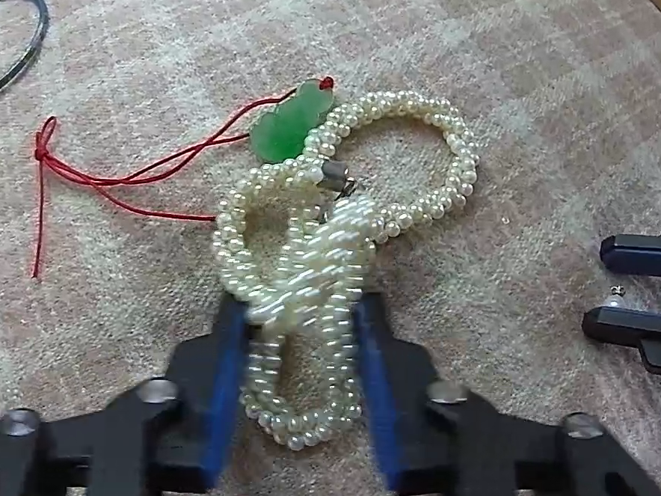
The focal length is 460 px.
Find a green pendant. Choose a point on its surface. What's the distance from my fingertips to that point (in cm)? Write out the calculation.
Where the fingertips would meet: pixel (297, 308), depth ≈ 13.1 cm
Green pendant: pixel (278, 135), depth ≈ 13.8 cm
Forward = object depth - fingertip depth = 13.8 - 13.1 = 0.7 cm
Right of the fingertips ≈ -0.6 cm
Down from the fingertips ≈ -5.0 cm
Straight-line distance = sqrt(forward^2 + right^2 + down^2) = sqrt(0.7^2 + (-0.6)^2 + (-5.0)^2) = 5.1 cm
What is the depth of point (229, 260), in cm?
11.8
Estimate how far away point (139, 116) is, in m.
0.143
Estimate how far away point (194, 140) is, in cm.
14.0
